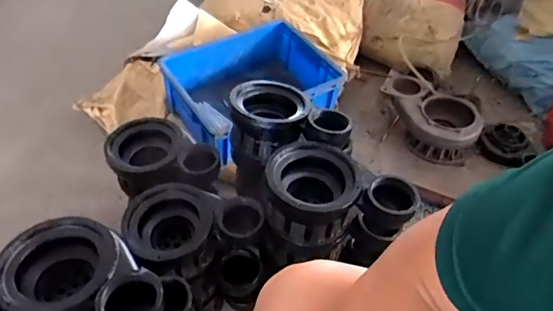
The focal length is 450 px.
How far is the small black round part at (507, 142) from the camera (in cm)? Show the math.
Edges: (477, 144), (532, 144)
Real size ~ 15.4 cm
Size in pixels = 532 - 477 = 55 px
Depth = focal length * real size / size in pixels = 450 * 15.4 / 55 = 126.0 cm
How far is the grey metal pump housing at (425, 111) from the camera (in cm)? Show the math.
Edges: (380, 87), (479, 136)
Real size ~ 31.3 cm
Size in pixels = sqrt((479 - 380)**2 + (136 - 87)**2) = 110 px
Depth = focal length * real size / size in pixels = 450 * 31.3 / 110 = 128.0 cm
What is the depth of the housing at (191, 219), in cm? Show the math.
Edges: (125, 239), (260, 204)
Real size ~ 23.5 cm
Size in pixels = sqrt((260 - 125)**2 + (239 - 204)**2) = 139 px
Depth = focal length * real size / size in pixels = 450 * 23.5 / 139 = 76.1 cm
